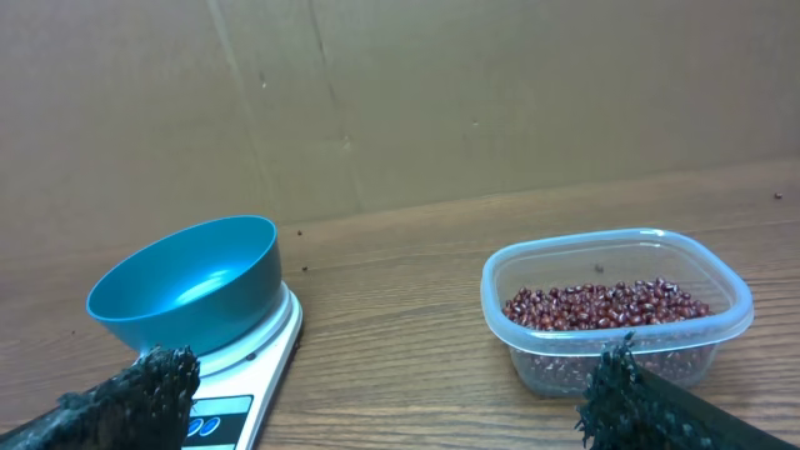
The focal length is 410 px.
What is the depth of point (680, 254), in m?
0.298
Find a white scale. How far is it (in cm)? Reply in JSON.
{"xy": [243, 369], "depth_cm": 34.2}
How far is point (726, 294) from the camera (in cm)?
25.5
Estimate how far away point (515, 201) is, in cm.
57.2
